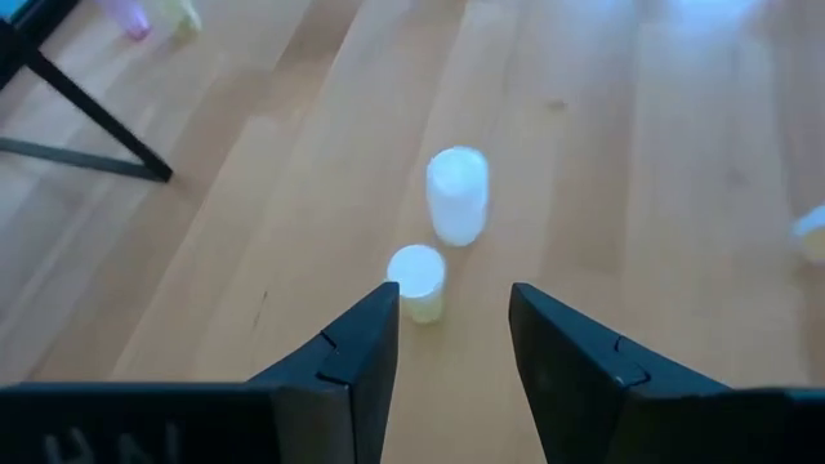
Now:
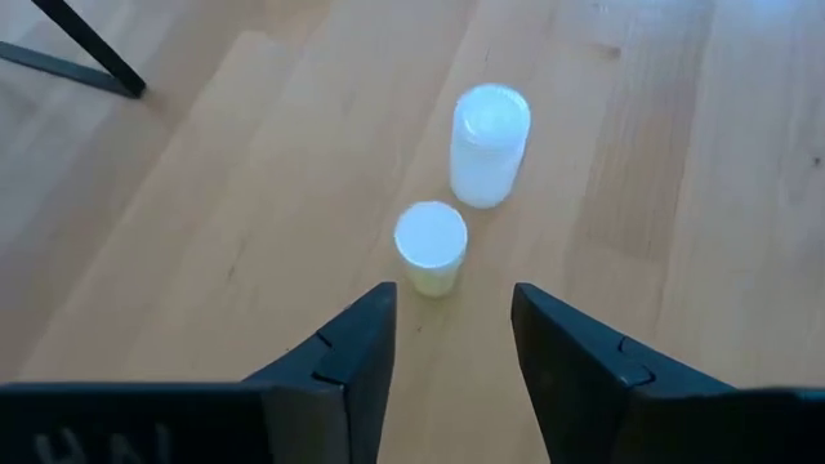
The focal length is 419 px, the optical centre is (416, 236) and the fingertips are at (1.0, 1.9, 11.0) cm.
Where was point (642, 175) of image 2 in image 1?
[593, 206]
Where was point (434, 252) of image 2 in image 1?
[419, 285]
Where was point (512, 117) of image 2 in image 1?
[473, 171]
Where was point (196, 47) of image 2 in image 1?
[213, 133]
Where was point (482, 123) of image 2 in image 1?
[450, 177]
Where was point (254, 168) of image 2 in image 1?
[270, 230]
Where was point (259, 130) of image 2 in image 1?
[271, 198]
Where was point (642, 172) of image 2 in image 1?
[593, 203]
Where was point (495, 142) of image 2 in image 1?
[462, 192]
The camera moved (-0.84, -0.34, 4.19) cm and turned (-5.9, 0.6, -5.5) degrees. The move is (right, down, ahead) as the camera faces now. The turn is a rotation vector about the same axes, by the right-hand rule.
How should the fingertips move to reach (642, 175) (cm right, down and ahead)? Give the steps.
Match in image 1: (593, 206)
Lens distortion: small
Corrected for the turn = (593, 206) rotated by (5.9, -0.6, 5.5) degrees = (594, 180)
Disparity in x = 594 - 642 = -48 px
Pixels from centre = 594 - 416 = 178 px
Depth = (focal length * move right - pixels from centre * move ahead) / disparity = (419 * (-0.84) - 178 * 4.19) / (-48) = (-351.96 - 745.82) / (-48) = -1097.78 / (-48) = 22.9 cm
Right of the camera ≈ 12.5 cm
Down from the camera ≈ -3.3 cm
From the fingertips = (right, down, depth) - fingertips = (12.5, -3.3, 22.9) - (1.0, 1.9, 11.0) = (11.5, -5.2, 11.9) cm
Between the fingers? no
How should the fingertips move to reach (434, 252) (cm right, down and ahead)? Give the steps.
Match in image 1: (419, 285)
Lens distortion: small
Corrected for the turn = (419, 285) rotated by (5.9, -0.6, 5.5) degrees = (412, 242)
Disparity in x = 412 - 434 = -22 px
Pixels from centre = 412 - 416 = -4 px
Depth = (focal length * move right - pixels from centre * move ahead) / disparity = (419 * (-0.84) - (-4) * 4.19) / (-22) = (-351.96 - (-16.76)) / (-22) = -335.2 / (-22) = 15.2 cm
Right of the camera = (x - centre x) * depth / focal length = (434 - 416) * 15.2 / 419 = 0.7 cm
Down from the camera = (y - centre y) * depth / focal length = (252 - 236) * 15.2 / 419 = 0.6 cm
From the fingertips = (right, down, depth) - fingertips = (0.7, 0.6, 15.2) - (1.0, 1.9, 11.0) = (-0.3, -1.3, 4.2) cm
Between the fingers? no
